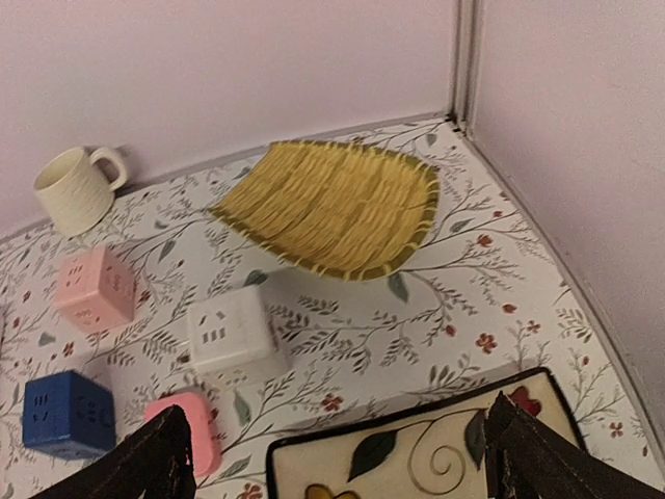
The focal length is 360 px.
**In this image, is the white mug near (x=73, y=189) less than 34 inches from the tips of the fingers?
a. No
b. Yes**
b

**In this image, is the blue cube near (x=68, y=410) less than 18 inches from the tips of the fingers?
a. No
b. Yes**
b

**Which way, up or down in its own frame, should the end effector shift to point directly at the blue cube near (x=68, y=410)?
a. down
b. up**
a

